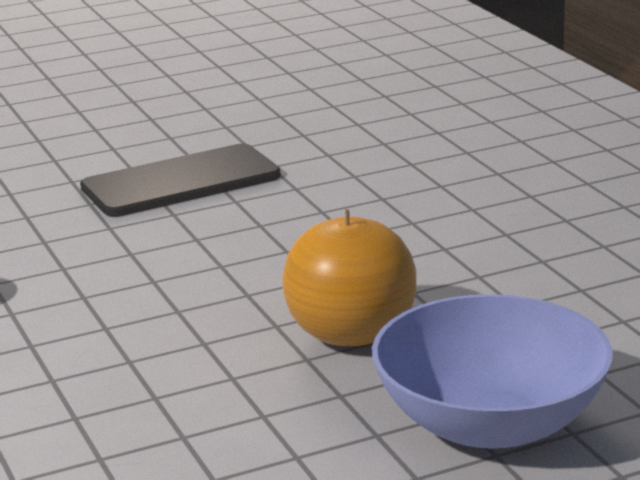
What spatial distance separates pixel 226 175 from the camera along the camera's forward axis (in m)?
1.26

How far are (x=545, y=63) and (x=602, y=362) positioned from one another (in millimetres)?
616

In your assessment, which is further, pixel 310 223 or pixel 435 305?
pixel 310 223

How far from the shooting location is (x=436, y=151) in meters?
1.31

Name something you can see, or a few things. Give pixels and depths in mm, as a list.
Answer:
- phone [179,179]: 1261 mm

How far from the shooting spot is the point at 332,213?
3.978ft

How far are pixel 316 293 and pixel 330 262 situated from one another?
2.1cm

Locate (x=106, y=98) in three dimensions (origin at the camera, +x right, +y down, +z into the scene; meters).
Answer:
(-0.188, -0.125, 1.455)

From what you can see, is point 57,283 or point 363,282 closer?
point 363,282

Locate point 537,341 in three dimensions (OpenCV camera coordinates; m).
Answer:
(0.129, 0.060, 0.975)

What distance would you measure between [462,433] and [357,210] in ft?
1.17

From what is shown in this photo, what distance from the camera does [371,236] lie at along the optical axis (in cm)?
99.9

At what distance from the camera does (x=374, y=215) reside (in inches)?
47.49

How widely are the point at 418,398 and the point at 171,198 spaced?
0.41 metres

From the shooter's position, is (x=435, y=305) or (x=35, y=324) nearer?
(x=435, y=305)

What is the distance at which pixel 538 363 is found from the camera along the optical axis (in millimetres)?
970

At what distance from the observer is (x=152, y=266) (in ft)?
3.75

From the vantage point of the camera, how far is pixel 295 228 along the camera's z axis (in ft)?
3.91
